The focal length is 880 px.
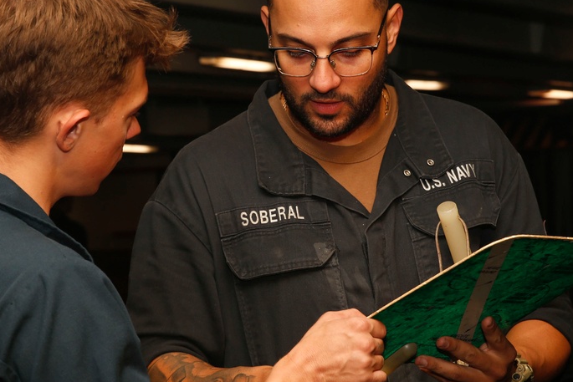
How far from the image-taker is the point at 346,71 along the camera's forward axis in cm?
177

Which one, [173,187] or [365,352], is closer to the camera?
[365,352]

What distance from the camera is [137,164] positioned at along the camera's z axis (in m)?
4.26

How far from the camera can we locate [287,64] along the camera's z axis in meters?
1.77

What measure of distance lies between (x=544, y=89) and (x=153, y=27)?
488 centimetres

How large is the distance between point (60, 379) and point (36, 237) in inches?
7.0

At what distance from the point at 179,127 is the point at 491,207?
283cm

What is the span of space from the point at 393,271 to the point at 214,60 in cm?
311

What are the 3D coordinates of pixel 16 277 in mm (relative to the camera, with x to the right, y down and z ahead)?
(-309, 99, 1022)

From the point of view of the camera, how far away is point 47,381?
103cm

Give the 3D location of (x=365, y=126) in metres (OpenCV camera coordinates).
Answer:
(0.18, -0.14, 1.94)

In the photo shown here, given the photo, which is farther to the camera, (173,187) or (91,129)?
(173,187)

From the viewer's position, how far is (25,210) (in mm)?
1140

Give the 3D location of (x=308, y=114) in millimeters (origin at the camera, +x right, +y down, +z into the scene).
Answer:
(44, -157, 1784)

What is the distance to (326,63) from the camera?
1.74 meters

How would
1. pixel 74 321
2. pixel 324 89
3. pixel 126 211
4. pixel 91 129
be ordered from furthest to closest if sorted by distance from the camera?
pixel 126 211 > pixel 324 89 > pixel 91 129 > pixel 74 321

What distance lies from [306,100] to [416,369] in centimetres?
59

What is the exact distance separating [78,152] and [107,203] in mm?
3098

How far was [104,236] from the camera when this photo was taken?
428 centimetres

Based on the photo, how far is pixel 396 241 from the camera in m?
1.83

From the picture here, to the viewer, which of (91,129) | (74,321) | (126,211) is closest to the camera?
(74,321)

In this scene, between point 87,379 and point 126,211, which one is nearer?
point 87,379

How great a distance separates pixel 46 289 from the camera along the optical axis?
1.02 metres
